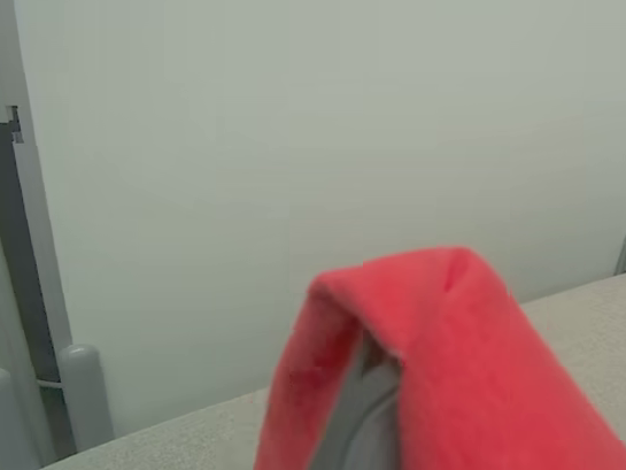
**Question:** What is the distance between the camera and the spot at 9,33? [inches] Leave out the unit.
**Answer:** 20.0

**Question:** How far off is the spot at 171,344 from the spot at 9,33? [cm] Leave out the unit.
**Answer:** 36.8

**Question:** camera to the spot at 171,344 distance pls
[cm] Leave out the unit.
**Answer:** 71.9

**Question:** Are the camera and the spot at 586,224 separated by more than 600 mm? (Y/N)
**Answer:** Y

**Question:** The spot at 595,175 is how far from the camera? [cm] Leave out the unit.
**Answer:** 93.2

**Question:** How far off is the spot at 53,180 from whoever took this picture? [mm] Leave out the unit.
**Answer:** 575

